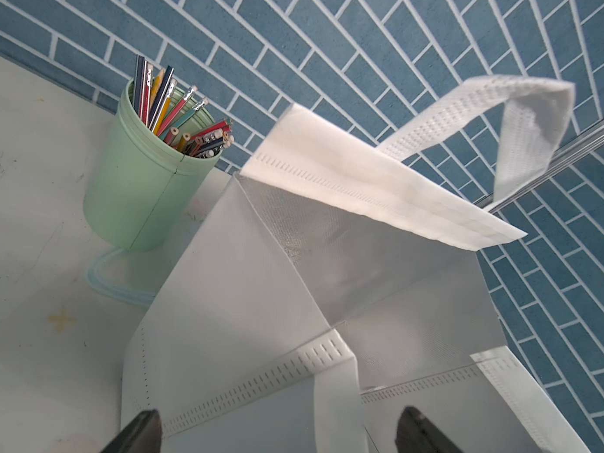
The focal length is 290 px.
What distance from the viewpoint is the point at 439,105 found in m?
0.118

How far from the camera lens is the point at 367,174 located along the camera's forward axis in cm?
11.2

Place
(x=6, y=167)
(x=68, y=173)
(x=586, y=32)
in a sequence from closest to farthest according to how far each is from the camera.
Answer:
(x=6, y=167) < (x=68, y=173) < (x=586, y=32)

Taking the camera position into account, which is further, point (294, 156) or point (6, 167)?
point (6, 167)

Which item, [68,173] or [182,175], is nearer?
[182,175]

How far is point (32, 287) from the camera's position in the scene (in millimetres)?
255

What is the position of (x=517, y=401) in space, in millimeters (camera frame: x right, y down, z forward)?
(145, 112, 204)

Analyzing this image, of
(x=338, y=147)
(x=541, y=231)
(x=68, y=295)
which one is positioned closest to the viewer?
(x=338, y=147)

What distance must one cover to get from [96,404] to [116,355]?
1.73 inches

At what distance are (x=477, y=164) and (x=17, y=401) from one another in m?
0.895

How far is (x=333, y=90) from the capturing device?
21.45 inches

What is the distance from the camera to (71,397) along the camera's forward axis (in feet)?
0.757

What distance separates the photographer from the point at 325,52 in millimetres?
497

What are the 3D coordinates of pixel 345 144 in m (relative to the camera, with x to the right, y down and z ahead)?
(0.013, -0.024, 0.097)

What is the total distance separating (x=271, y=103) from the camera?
53.4 cm

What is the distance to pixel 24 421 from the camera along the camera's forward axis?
203 mm

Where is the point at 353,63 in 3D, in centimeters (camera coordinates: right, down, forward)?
(8.3, -25.3, 51.9)

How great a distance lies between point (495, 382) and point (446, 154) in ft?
1.957

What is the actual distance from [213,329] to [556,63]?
760 millimetres

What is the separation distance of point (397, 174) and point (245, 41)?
43.9 cm

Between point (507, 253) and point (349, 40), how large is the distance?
25.54 inches

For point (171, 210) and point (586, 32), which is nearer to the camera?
point (171, 210)

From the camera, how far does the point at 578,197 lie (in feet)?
2.432
